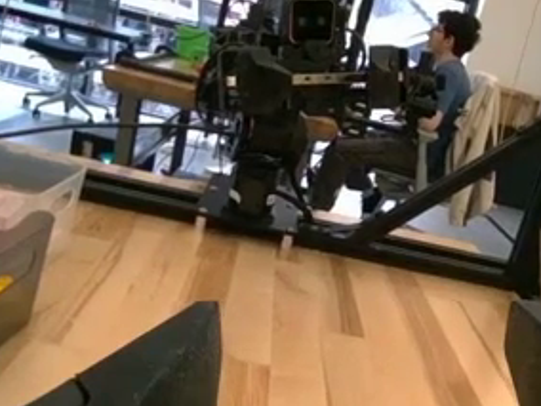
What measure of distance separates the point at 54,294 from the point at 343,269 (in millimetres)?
338

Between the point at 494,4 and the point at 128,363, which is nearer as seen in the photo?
the point at 128,363

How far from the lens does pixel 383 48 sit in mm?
579

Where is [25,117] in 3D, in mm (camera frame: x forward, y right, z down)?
(4495, -1709, -599)

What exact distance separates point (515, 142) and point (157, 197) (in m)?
0.448

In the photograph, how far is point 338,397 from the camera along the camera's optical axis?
0.461m

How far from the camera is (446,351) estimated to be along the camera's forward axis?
1.888 ft

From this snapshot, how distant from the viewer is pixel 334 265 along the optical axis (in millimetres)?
734

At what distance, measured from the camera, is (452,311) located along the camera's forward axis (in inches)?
26.63

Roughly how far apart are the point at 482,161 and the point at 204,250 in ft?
1.152

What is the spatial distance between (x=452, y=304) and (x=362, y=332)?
0.562 ft

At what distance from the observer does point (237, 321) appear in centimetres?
54.7

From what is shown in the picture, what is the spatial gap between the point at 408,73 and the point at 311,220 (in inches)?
10.32

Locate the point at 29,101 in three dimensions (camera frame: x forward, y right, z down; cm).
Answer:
(474.7, -177.6, -74.6)

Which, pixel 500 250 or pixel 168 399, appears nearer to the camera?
pixel 168 399

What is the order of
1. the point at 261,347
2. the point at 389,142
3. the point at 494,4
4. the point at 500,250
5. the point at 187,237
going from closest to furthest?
the point at 261,347
the point at 389,142
the point at 187,237
the point at 500,250
the point at 494,4

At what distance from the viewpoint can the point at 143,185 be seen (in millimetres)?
820

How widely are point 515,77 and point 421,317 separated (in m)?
4.412

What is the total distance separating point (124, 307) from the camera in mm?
529

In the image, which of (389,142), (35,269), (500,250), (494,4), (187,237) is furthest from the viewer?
(494,4)

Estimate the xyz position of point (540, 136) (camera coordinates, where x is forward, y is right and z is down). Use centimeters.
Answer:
(73.1, 32.9, -8.1)

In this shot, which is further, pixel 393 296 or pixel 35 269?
pixel 393 296

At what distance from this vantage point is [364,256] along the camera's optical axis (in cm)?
77.7
